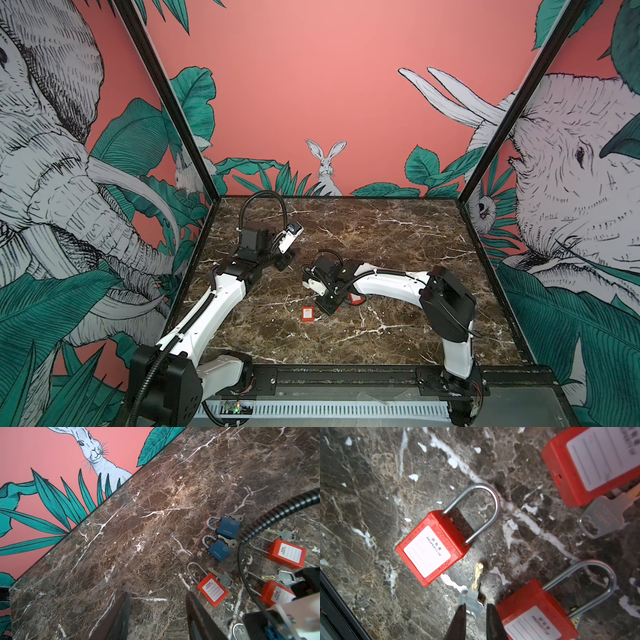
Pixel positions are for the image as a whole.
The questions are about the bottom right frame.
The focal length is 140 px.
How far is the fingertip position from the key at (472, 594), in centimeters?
3.1
